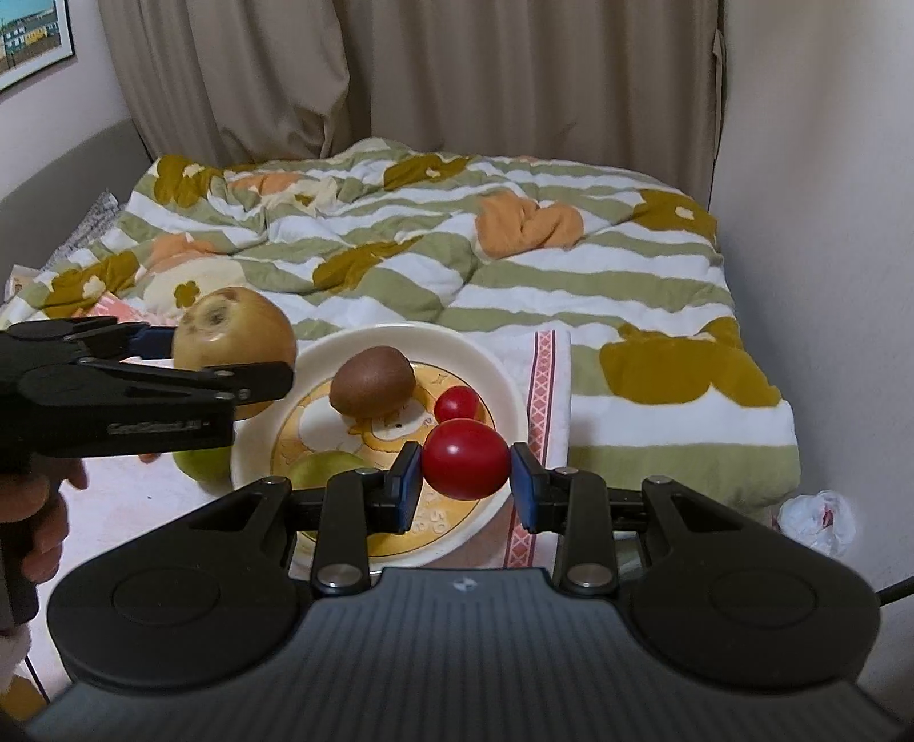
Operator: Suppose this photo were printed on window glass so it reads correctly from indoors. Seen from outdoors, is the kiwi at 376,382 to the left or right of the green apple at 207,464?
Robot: left
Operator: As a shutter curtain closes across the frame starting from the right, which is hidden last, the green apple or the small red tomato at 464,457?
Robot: the green apple
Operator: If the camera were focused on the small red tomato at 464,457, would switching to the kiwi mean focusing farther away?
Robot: yes
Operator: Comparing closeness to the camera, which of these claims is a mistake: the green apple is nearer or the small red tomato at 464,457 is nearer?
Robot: the green apple is nearer
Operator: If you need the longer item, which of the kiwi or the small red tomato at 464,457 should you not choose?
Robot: the small red tomato
